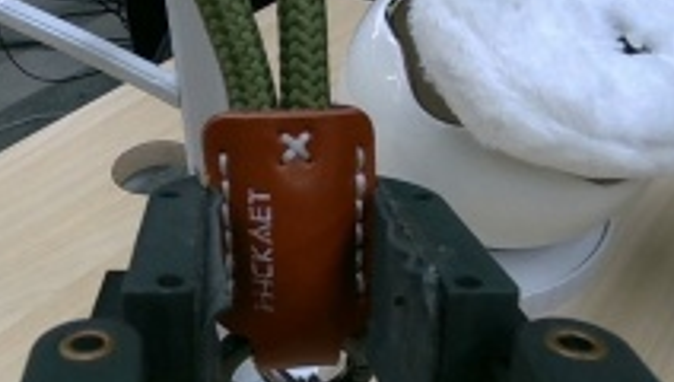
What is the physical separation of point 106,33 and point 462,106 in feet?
5.630

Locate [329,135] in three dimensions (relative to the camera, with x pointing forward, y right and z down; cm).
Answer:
(9.8, -0.1, -0.8)

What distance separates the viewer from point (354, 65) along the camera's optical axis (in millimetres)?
285

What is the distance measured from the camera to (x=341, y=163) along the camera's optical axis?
3.91 inches

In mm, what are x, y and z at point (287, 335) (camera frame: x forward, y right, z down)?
(103, -8, 22)

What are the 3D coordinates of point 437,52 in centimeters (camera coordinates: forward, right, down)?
(23.0, 3.1, -4.5)

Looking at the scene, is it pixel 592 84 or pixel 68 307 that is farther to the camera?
pixel 68 307

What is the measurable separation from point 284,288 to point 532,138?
0.147 meters

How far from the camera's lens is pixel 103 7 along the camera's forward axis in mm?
1842

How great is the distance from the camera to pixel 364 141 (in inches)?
4.03

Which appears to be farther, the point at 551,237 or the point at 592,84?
the point at 551,237

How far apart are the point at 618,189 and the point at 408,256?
200 millimetres

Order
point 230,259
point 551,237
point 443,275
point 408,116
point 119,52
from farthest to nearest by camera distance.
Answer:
point 551,237
point 408,116
point 119,52
point 230,259
point 443,275

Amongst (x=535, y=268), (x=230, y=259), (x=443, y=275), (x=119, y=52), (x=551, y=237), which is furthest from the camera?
(x=535, y=268)

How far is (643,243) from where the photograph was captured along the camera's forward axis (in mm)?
340

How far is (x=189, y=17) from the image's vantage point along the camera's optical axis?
16.6 centimetres

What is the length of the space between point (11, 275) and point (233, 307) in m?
0.247

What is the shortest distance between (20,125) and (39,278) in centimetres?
136.7

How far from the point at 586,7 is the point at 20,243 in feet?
0.877

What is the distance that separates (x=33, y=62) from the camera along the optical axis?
173.4cm

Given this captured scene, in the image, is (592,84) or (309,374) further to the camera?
(592,84)

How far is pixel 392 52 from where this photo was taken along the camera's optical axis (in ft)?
0.877

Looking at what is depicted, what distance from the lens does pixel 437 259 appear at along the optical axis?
0.274 ft
